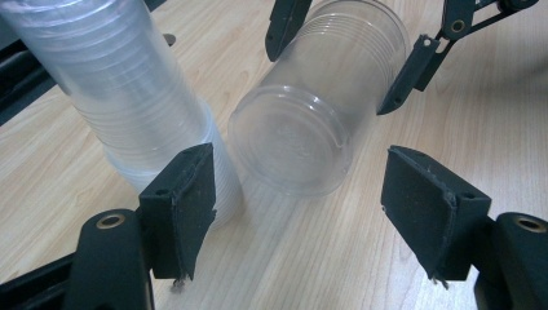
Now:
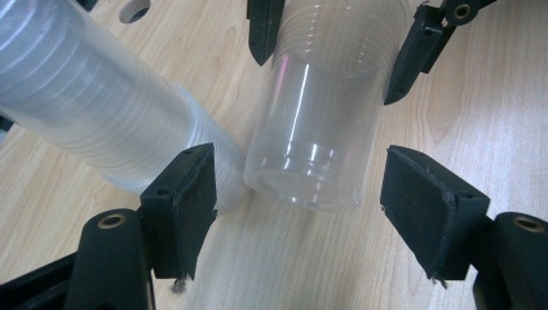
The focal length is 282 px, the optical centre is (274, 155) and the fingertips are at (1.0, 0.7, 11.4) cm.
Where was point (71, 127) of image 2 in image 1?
[104, 100]
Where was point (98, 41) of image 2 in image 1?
[152, 37]
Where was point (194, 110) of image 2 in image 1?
[209, 120]
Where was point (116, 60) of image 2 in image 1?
[162, 56]
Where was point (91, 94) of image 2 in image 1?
[132, 77]
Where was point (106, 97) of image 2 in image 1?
[143, 83]
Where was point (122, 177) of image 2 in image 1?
[127, 163]
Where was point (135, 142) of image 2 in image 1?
[151, 131]
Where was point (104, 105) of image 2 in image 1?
[138, 89]
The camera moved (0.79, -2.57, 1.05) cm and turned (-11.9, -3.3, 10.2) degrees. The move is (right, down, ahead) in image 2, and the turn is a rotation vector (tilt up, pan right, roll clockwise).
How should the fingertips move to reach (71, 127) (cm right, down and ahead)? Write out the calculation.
Same point in image 1: (104, 100)
Lens distortion: small
With the camera's turn undone = (104, 100) rotated by (11.9, 3.3, -10.2) degrees = (105, 70)
Shift in y = 70 - 127 = -57 px
Pixels from centre = 70 - 155 = -85 px
Depth = (focal length * move down - pixels from centre * move ahead) / shift = (282 * (-2.57) - (-85) * 1.05) / (-57) = (-724.74 - (-89.25)) / (-57) = -635.49 / (-57) = 11.1 cm
Right of the camera = (x - centre x) * depth / focal length = (71 - 274) * 11.1 / 282 = -8.0 cm
Down from the camera = (y - centre y) * depth / focal length = (127 - 155) * 11.1 / 282 = -1.1 cm
From the fingertips = (right, down, depth) - fingertips = (-8.0, -1.1, 11.1) - (1.0, 0.7, 11.4) = (-9.0, -1.8, -0.3) cm
Between the fingers? no
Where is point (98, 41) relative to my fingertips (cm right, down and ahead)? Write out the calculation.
Same point in image 1: (152, 37)
Lens distortion: small
With the camera's turn undone = (152, 37) rotated by (11.9, 3.3, -10.2) degrees = (133, -9)
Shift in y = -9 - 41 = -50 px
Pixels from centre = -9 - 155 = -164 px
Depth = (focal length * move down - pixels from centre * move ahead) / shift = (282 * (-2.57) - (-164) * 1.05) / (-50) = (-724.74 - (-172.2)) / (-50) = -552.54 / (-50) = 11.1 cm
Right of the camera = (x - centre x) * depth / focal length = (98 - 274) * 11.1 / 282 = -6.9 cm
Down from the camera = (y - centre y) * depth / focal length = (41 - 155) * 11.1 / 282 = -4.5 cm
From the fingertips = (right, down, depth) - fingertips = (-6.9, -4.5, 11.1) - (1.0, 0.7, 11.4) = (-7.9, -5.2, -0.3) cm
Between the fingers? no
